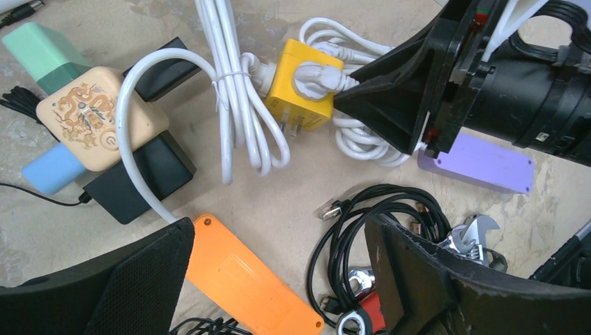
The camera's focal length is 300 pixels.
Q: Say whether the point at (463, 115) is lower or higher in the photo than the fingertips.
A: higher
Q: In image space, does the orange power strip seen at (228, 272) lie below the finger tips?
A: yes
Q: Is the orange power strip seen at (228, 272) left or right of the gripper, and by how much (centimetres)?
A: 5.2 centimetres to the left
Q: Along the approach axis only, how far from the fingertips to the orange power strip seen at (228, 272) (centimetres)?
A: around 2.3 centimetres
